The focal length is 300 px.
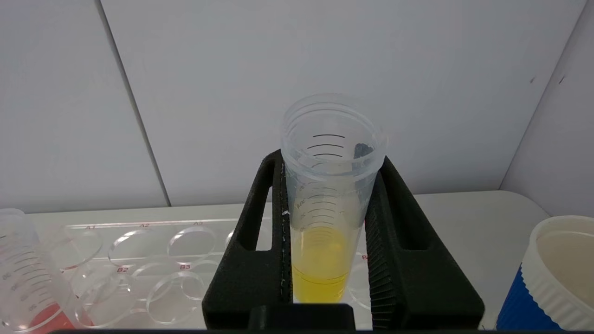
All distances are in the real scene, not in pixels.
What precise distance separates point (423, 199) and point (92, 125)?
1.135 ft

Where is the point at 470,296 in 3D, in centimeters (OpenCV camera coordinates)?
(3.9, 2.8, 6.8)

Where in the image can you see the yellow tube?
(327, 195)

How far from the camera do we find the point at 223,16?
0.241 m

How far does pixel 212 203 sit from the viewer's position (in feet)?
1.145

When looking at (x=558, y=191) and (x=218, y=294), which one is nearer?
(x=218, y=294)

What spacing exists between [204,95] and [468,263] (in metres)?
0.278

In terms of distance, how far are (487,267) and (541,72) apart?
0.195 meters

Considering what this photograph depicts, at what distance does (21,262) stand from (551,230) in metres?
0.295

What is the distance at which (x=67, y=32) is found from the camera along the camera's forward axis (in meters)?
0.238

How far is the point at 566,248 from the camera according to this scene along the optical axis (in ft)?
0.569

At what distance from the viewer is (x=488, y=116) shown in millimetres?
313

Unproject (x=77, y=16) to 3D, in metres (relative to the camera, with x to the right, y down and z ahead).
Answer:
(-0.172, -0.120, 0.232)

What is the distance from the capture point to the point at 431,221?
0.303 metres

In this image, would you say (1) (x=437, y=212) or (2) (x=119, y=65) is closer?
(2) (x=119, y=65)

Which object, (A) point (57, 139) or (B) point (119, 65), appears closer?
(B) point (119, 65)

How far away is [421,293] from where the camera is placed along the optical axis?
2.72 inches

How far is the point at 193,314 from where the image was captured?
207 millimetres
